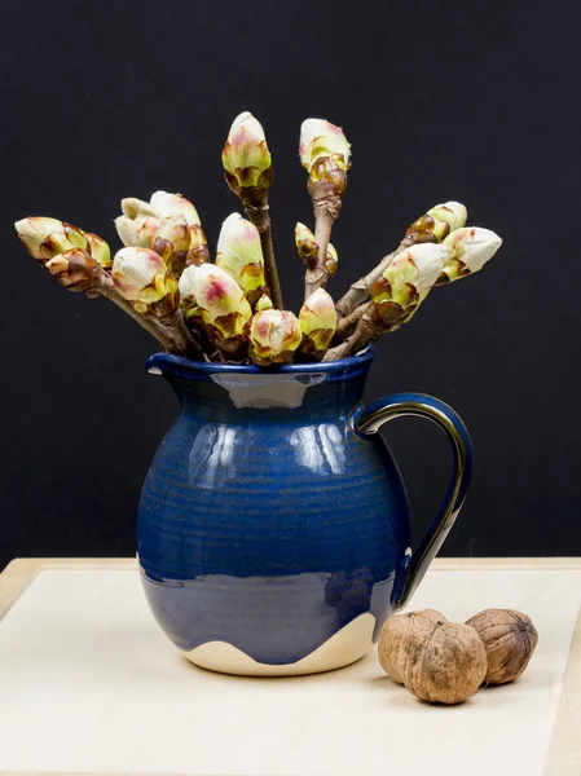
Measured point to point, the brown twig @ <321, 232> and the walnut shell @ <444, 662> are 7.9 in apart.
The scene depth at the spot at pixel <130, 608> is 45.1 in.
The blue ceramic pitcher has a depth from the camera of 39.8 in.
The direct distance between the blue ceramic pitcher @ <282, 514> and the bud cluster @ <249, 263> works out to 4.1 in.
A straight line from the pitcher handle @ <458, 476> to the spot at pixel <286, 351> would be 3.9 in long.
The z-distance from the camera to the pitcher handle is 41.0 in.
